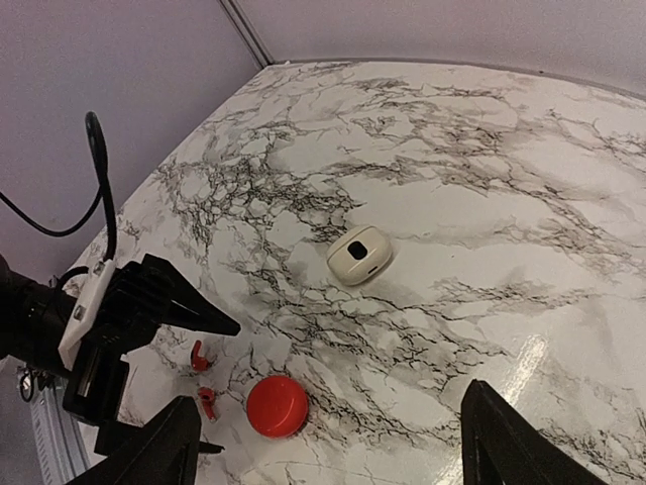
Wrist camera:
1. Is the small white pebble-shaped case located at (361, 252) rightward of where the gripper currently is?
yes
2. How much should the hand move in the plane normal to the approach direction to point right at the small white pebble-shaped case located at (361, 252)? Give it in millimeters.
right 38 mm, down 43 mm
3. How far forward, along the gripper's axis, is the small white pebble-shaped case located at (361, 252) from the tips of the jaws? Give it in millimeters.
184 mm
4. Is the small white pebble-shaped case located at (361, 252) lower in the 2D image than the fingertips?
no
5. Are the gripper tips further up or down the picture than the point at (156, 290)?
down
